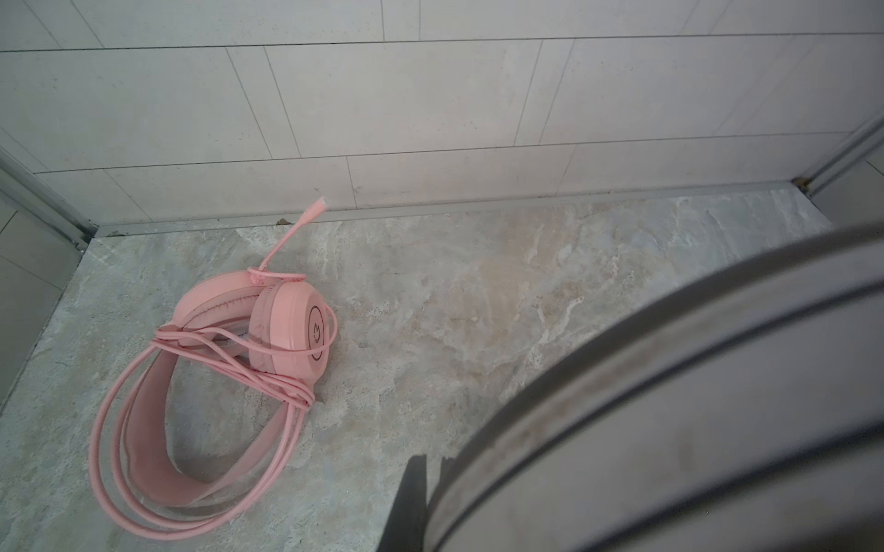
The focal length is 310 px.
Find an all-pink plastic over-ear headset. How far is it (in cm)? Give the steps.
Position in the image: (265, 303)
Endpoints: (171, 321), (301, 426)
Size in the image = sqrt((301 - 171)**2 + (426 - 321)**2) = 167 px
Physical size ~ 15.1 cm
Distance from the camera = focal length * physical size / size in the image = 310 * 15.1 / 167 = 28.0 cm
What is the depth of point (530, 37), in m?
0.34
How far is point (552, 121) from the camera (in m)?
0.42
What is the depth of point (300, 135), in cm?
39.3
